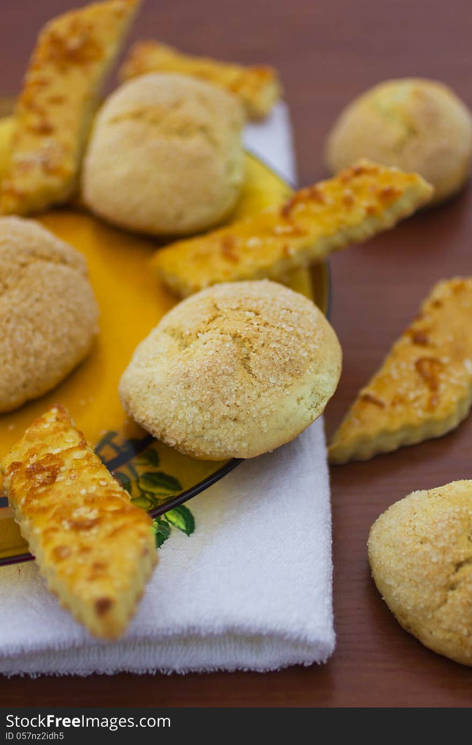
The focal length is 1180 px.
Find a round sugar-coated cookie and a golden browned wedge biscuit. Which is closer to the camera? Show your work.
Round sugar-coated cookie: pixel (234, 371), depth ≈ 31.9 cm
Golden browned wedge biscuit: pixel (295, 229), depth ≈ 36.8 cm
Compare the depths: 31.9 < 36.8
Answer: round sugar-coated cookie
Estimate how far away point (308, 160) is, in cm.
47.3
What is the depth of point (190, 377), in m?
0.320
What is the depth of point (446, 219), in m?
0.438
